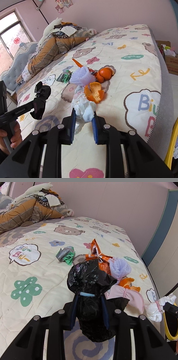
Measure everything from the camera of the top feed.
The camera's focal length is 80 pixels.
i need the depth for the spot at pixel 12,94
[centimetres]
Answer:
128.1 centimetres
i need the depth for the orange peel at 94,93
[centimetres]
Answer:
24.3 centimetres
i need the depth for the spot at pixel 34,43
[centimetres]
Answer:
155.6 centimetres
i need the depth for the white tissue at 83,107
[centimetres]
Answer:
11.3 centimetres
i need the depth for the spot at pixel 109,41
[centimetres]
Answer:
64.5 centimetres
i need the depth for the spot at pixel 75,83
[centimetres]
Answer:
26.5 centimetres
